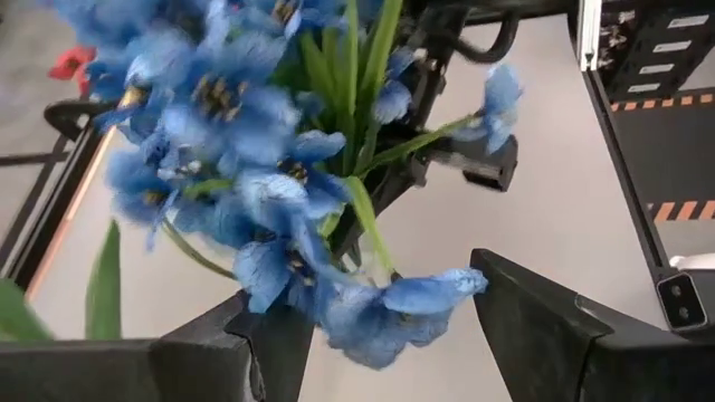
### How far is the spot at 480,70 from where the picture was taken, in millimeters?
497

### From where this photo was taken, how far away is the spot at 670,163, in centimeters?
125.2

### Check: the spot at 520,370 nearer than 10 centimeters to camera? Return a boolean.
true

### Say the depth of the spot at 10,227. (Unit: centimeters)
166.3

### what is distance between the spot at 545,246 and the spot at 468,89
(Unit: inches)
9.1

